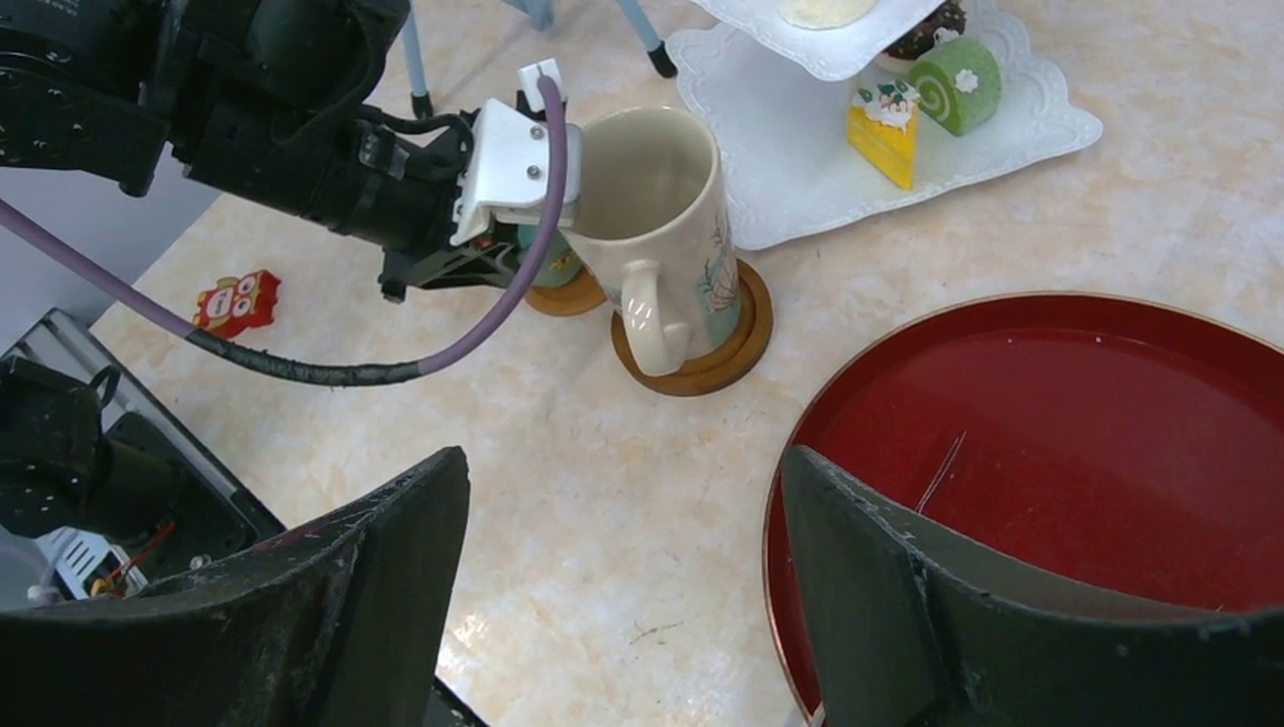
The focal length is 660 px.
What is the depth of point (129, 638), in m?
0.05
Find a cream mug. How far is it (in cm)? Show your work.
Position in the image: (688, 317)
Edges: (628, 110), (670, 372)
Size in pixels = sqrt((670 - 628)^2 + (372 - 110)^2) = 265 px
True size ≈ 14.4 cm
Depth = focal length * true size / size in pixels = 660 * 14.4 / 265 = 35.9 cm
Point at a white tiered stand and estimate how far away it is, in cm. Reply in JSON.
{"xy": [763, 71], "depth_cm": 53.1}
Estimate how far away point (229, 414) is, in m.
0.53
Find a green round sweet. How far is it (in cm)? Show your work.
Position in the image: (956, 76)
Edges: (936, 47), (982, 121)
Size in pixels = sqrt((982 - 936)^2 + (121 - 47)^2) = 87 px
True size ≈ 6.0 cm
Depth = focal length * true size / size in pixels = 660 * 6.0 / 87 = 45.5 cm
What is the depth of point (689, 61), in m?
0.55
